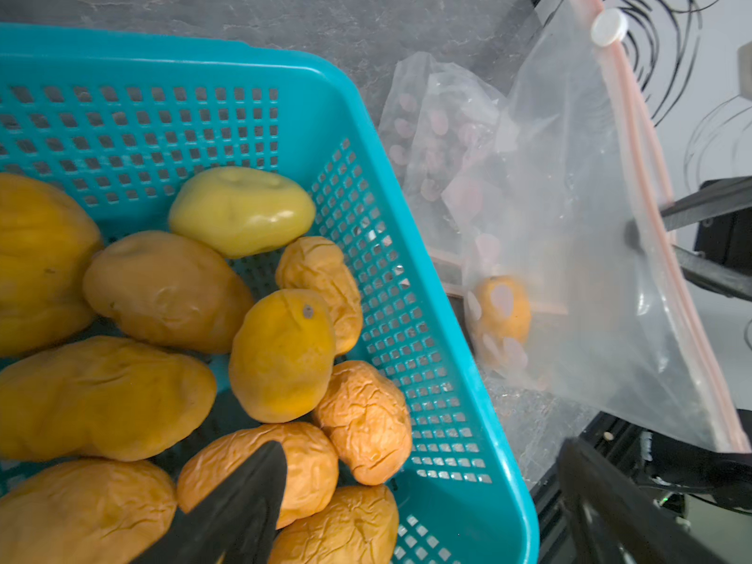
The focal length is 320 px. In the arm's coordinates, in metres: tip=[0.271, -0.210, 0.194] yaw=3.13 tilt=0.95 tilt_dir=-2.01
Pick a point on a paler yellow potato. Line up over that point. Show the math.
Paler yellow potato: pixel (102, 396)
Spot straight below the gripper: (319, 436)
Error right in the picture ≈ -0.107 m
Error up in the picture ≈ 0.021 m
Picture right, in the arm's axes = (cos(yaw), sin(yaw)) = (cos(3.13), sin(3.13)) = (-1.000, 0.012)
Picture up, in the arm's axes = (-sin(yaw), cos(yaw)) = (-0.012, -1.000)
Move = error right * picture right + error up * picture up = -0.107 * (-1.000, 0.012) + 0.021 * (-0.012, -1.000) = (0.107, -0.022) m
Target = tip + move = (0.271, -0.210) + (0.107, -0.022) = (0.378, -0.232) m
Distance to move = sqrt(0.107^2 + (-0.022)^2) = 0.109 m
Lined up to begin with (within 0.02 m)? 0.109 >= 0.02, so no
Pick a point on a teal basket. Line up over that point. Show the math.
Teal basket: pixel (105, 114)
Spot straight below the gripper: (319, 436)
Error right in the picture ≈ -0.138 m
Error up in the picture ≈ 0.157 m
Picture right, in the arm's axes = (cos(yaw), sin(yaw)) = (cos(3.13), sin(3.13)) = (-1.000, 0.012)
Picture up, in the arm's axes = (-sin(yaw), cos(yaw)) = (-0.012, -1.000)
Move = error right * picture right + error up * picture up = -0.138 * (-1.000, 0.012) + 0.157 * (-0.012, -1.000) = (0.136, -0.159) m
Target = tip + move = (0.271, -0.210) + (0.136, -0.159) = (0.407, -0.369) m
Distance to move = sqrt(0.136^2 + (-0.159)^2) = 0.209 m
Lined up to begin with (within 0.02 m)? 0.209 >= 0.02, so no
